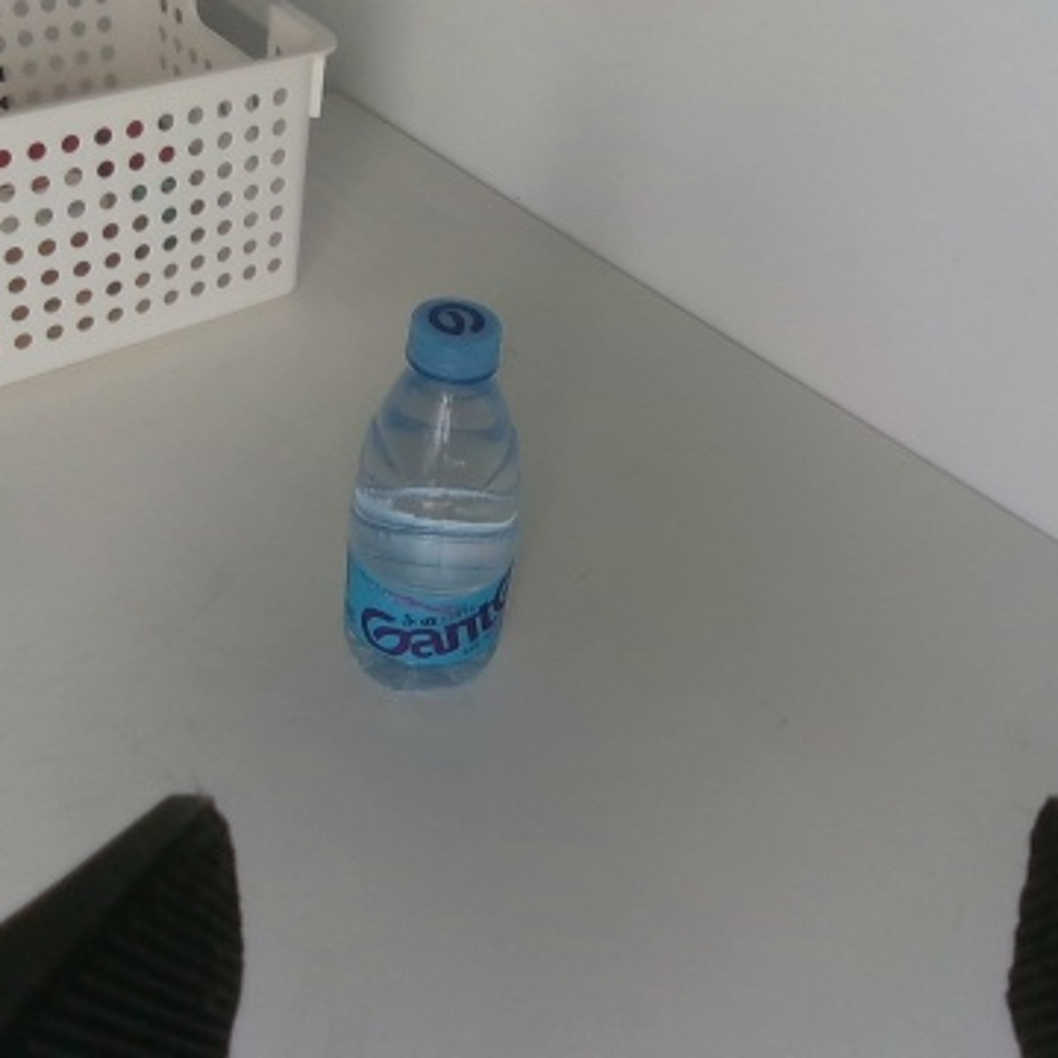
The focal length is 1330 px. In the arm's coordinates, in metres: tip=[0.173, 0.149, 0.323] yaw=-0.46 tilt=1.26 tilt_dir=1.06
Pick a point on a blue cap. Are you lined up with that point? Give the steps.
Blue cap: at (454, 351)
Where the gripper would land if it went straight down: below the image
Offset right in the image ≈ -0.026 m
Offset up in the image ≈ 0.309 m
Image right, in the arm's axes = (cos(yaw), sin(yaw)) = (cos(-0.46), sin(-0.46)) = (0.896, -0.444)
Image up, in the arm's axes = (-sin(yaw), cos(yaw)) = (0.444, 0.896)
Move = offset right · image right + offset up · image up = -0.026 · (0.896, -0.444) + 0.309 · (0.444, 0.896) = (0.114, 0.288) m
Target = tip + move = (0.173, 0.149) + (0.114, 0.288) = (0.287, 0.437) m
Length of the move = √(0.114² + 0.288²) = 0.310 m
Lined up (within 0.02 m)? 0.310 ≥ 0.02, so no
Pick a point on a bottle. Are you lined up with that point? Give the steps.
Bottle: at (439, 465)
Where the gripper would land if it went straight down: below the image
Offset right in the image ≈ -0.025 m
Offset up in the image ≈ 0.299 m
Image right, in the arm's axes = (cos(yaw), sin(yaw)) = (cos(-0.46), sin(-0.46)) = (0.896, -0.444)
Image up, in the arm's axes = (-sin(yaw), cos(yaw)) = (0.444, 0.896)
Move = offset right · image right + offset up · image up = -0.025 · (0.896, -0.444) + 0.299 · (0.444, 0.896) = (0.110, 0.279) m
Target = tip + move = (0.173, 0.149) + (0.110, 0.279) = (0.283, 0.428) m
Length of the move = √(0.110² + 0.279²) = 0.300 m
Lined up (within 0.02 m)? 0.300 ≥ 0.02, so no
